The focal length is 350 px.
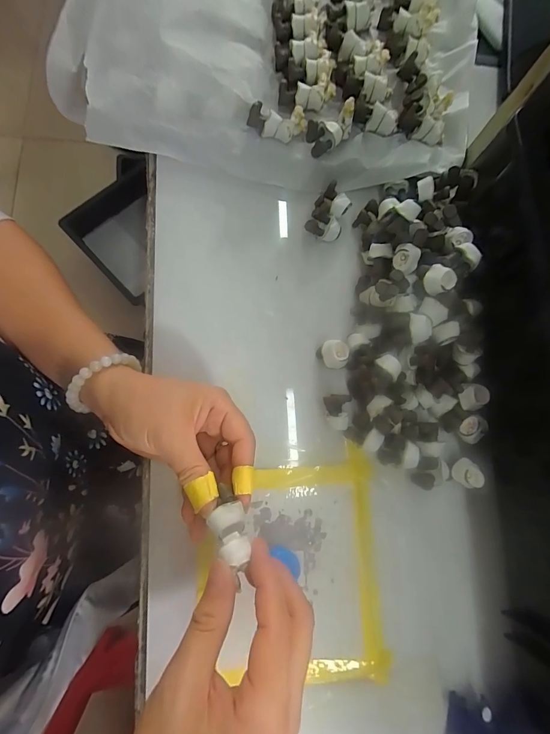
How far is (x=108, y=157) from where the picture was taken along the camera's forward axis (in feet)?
4.572

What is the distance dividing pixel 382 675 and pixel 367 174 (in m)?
0.400

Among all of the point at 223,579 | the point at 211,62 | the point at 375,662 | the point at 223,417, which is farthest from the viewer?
the point at 211,62

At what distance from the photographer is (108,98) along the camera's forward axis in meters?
0.303

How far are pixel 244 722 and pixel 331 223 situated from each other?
324 millimetres

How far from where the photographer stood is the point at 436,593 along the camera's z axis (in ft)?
0.919

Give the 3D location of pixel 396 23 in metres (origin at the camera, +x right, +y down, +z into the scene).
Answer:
(0.110, -0.312, 0.313)

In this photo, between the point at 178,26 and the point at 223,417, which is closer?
the point at 223,417

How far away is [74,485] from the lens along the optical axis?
279 millimetres

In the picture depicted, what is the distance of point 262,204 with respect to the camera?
1.060ft

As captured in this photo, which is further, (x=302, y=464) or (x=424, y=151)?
(x=424, y=151)

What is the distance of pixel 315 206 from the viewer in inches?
11.98

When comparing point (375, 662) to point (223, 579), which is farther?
point (375, 662)

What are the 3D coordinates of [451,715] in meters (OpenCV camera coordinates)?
(0.129, 0.254, 0.252)

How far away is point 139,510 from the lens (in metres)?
0.360

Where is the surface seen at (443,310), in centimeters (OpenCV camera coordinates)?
(12.6, -4.2, 25.9)

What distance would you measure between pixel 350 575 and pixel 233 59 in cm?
44.2

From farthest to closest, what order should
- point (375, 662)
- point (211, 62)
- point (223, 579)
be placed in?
point (211, 62) > point (375, 662) > point (223, 579)

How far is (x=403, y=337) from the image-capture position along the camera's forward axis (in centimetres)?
26.5

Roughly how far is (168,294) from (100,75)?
204 millimetres

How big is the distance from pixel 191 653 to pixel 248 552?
1.93 inches

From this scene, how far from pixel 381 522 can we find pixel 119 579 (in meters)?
0.278

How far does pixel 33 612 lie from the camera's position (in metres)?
0.227
